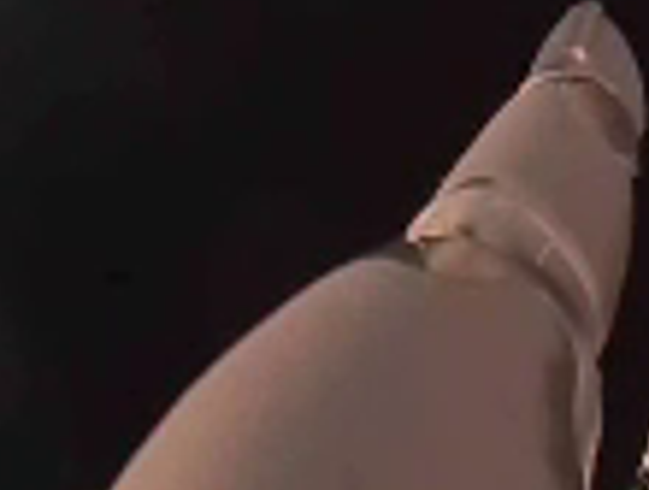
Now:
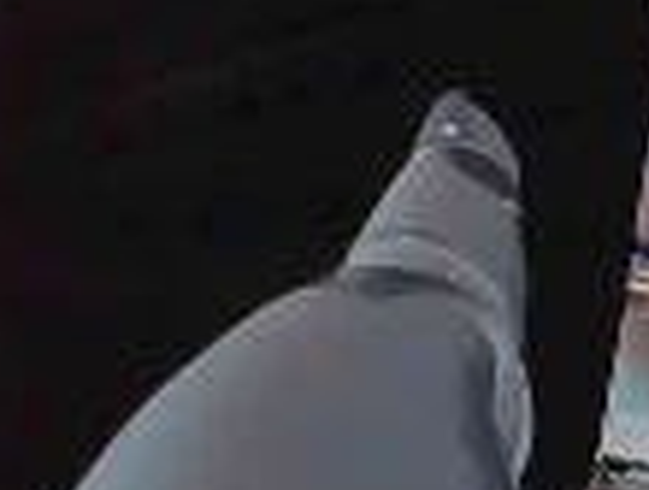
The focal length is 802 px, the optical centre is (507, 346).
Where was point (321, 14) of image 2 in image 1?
out of view
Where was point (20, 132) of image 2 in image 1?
out of view
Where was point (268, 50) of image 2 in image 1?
out of view
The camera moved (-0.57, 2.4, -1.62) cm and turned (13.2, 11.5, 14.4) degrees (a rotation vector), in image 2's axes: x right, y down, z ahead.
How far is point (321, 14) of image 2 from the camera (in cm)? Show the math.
In image 1: out of view, so can't triangulate
Depth by eye ≈ 88.4 cm
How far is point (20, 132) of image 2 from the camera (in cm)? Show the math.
In image 1: out of view, so can't triangulate
Depth by eye ≈ 94.5 cm
